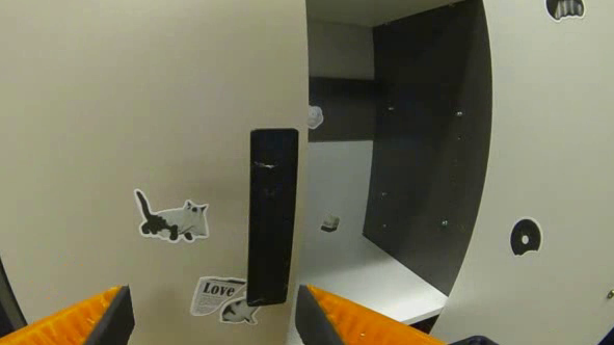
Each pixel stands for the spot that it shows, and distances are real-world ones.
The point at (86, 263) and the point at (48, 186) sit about 7cm from each other.
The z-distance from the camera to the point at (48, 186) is 18cm.
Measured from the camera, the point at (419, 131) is 49cm away.
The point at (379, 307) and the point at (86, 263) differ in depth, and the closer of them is the point at (86, 263).
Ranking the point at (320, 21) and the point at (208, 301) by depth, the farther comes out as the point at (320, 21).
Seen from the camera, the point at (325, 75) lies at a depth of 55cm.
